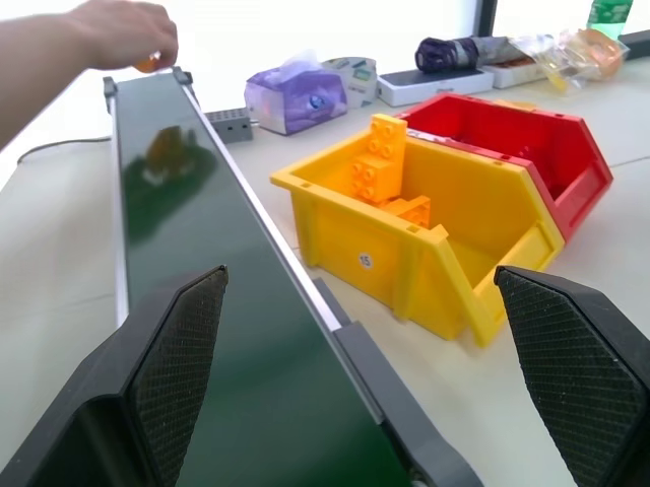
Camera-to-block at (148, 63) range (meters)? Roughly is fine. Leave out the unit.
0.38

Tell me the distance between the camera and the spot at (118, 96). Report lengths in meters. Roughly is fine. Leave out the unit.
0.54

Camera distance of the spot at (562, 99) (meters)? Roughly is fine. Leave out the unit.
0.62

